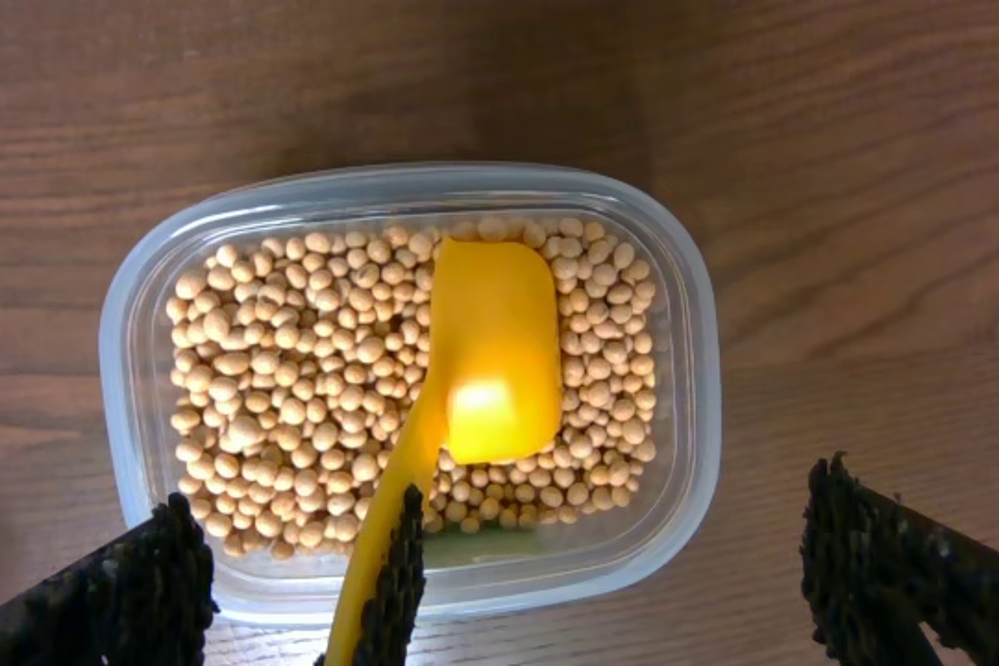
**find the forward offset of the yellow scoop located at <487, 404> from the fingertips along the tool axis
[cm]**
5.7 centimeters.

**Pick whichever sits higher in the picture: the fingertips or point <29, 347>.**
Point <29, 347>.

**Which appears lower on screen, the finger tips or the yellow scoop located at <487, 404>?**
The finger tips.

